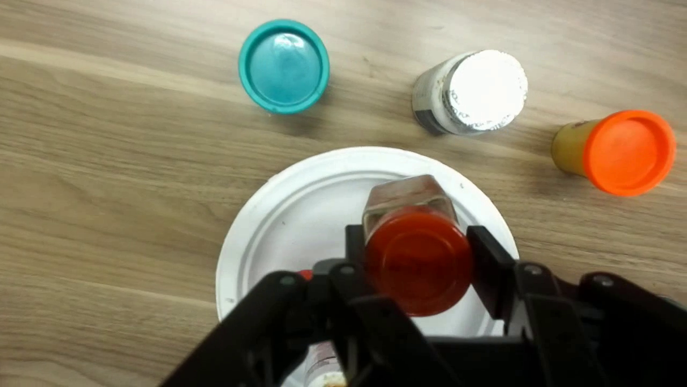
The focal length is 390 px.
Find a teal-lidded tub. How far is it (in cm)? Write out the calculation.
Pixel: (284, 65)
Endpoints: (238, 66), (329, 66)
Span in pixels = 329 - 238 = 91 px
True span ≈ 5.0 cm
Distance from the camera = focal length · true span / span in pixels = 390 · 5.0 / 91 = 21.4 cm
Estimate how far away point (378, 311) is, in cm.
9.7
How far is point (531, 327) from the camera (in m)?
0.092
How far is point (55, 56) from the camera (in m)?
0.268
